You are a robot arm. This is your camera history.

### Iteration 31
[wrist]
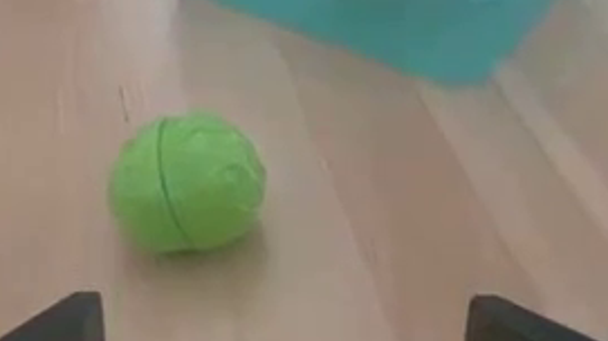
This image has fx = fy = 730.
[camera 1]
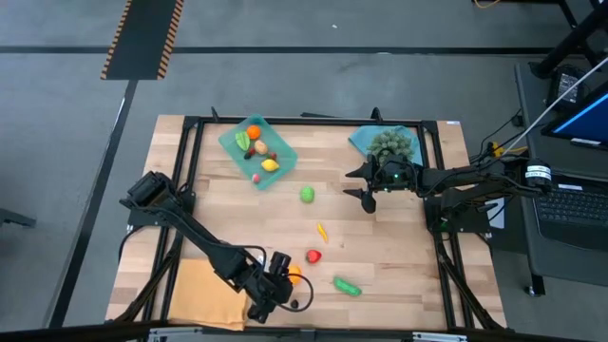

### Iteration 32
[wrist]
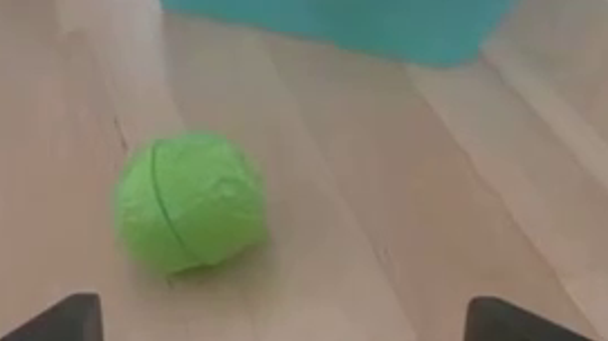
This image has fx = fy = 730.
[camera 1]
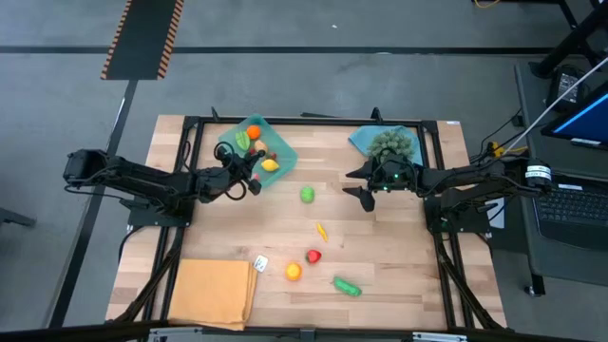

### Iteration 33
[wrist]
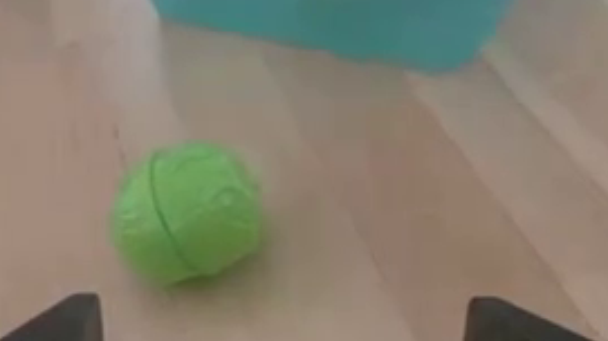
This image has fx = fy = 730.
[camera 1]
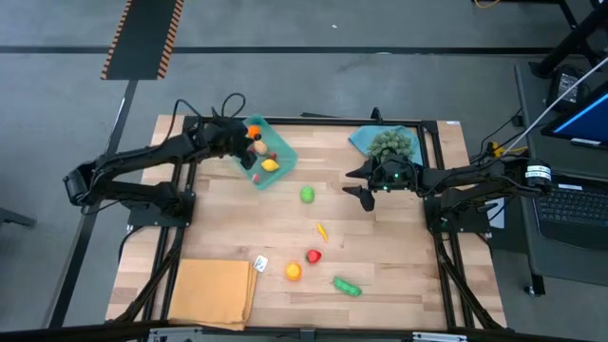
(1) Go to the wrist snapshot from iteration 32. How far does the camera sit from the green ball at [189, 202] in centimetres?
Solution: Approximately 23.7 cm
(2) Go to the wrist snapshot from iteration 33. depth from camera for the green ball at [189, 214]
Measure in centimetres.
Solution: Approximately 23.8 cm
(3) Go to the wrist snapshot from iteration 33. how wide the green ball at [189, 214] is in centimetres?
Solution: Approximately 5.1 cm
